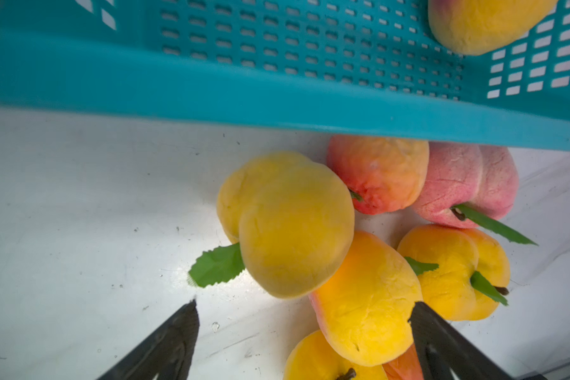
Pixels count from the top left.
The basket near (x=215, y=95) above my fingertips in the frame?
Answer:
Yes
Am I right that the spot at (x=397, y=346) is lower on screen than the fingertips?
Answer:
Yes
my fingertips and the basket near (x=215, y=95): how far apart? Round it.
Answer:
Approx. 9 centimeters
